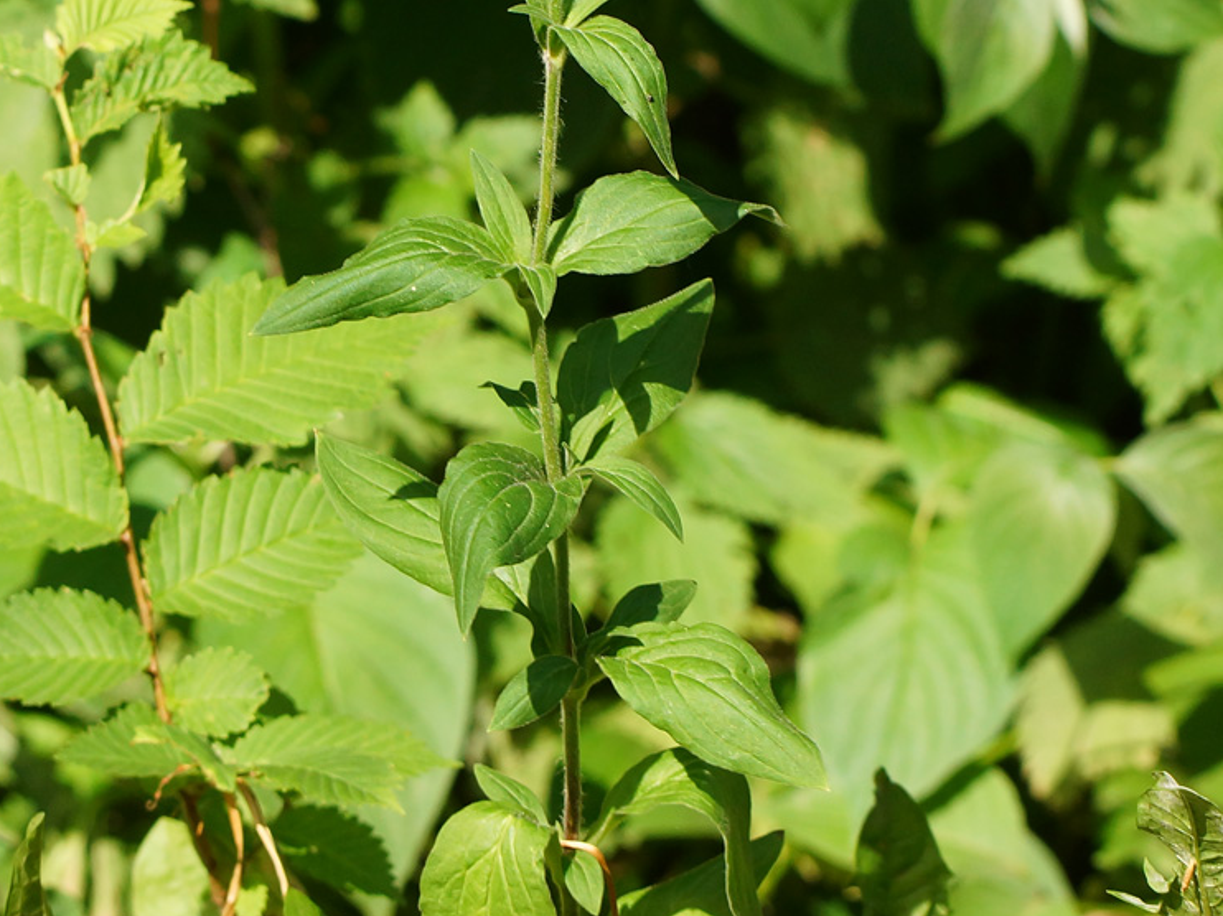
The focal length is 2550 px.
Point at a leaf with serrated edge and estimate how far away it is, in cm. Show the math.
Position in the image: (253, 369)
Edge pixels: (122, 386), (411, 350)
Apparent size = sqrt((411 - 122)^2 + (386 - 350)^2) = 291 px
Physical size ≈ 6.1 cm
Distance = focal length * physical size / apparent size = 2550 * 6.1 / 291 = 53.5 cm
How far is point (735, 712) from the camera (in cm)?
44.8
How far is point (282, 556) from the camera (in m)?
0.531
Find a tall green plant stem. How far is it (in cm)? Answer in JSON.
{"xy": [541, 198], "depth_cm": 45.8}
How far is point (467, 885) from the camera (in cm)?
46.4
